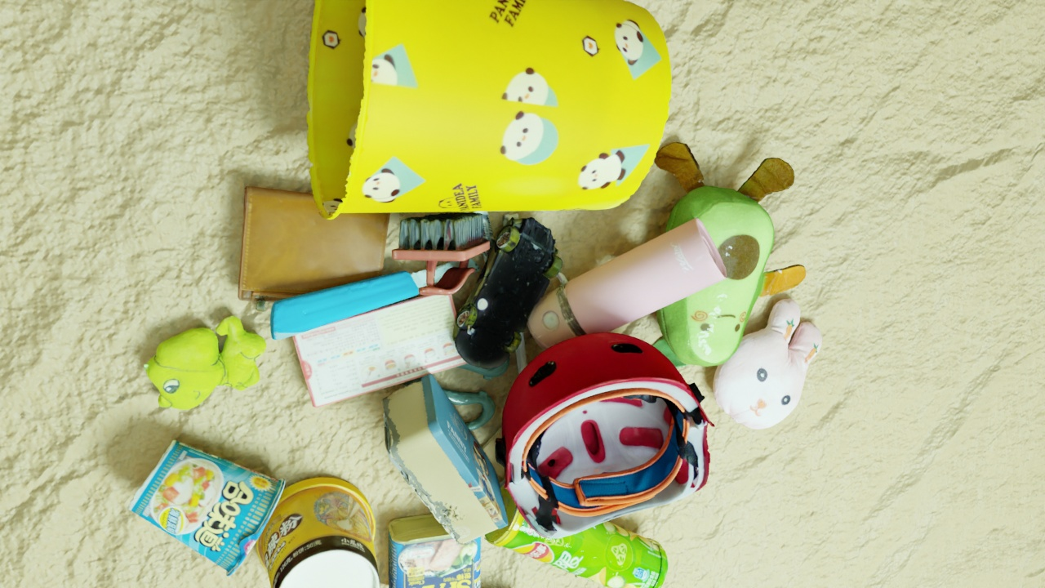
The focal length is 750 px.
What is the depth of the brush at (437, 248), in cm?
68.5
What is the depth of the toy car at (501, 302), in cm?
74.2
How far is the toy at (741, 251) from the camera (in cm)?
80.6
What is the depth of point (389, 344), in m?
0.72
